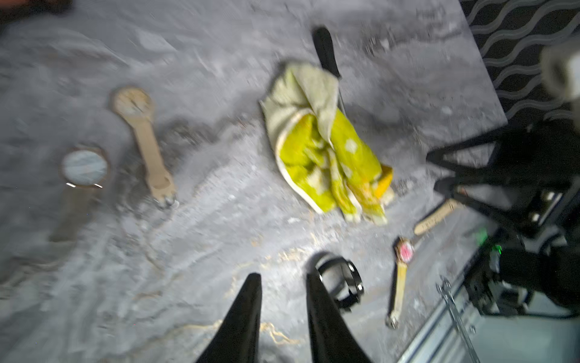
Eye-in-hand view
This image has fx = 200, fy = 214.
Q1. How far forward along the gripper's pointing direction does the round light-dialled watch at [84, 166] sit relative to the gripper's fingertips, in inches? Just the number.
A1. 4.2

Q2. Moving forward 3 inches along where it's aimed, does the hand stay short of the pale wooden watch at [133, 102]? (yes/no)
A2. yes

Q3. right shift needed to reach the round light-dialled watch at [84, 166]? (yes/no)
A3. no

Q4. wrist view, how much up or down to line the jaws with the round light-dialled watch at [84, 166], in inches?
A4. up 0.3

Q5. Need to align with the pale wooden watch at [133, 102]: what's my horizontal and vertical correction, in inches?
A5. left 6.2; up 2.1

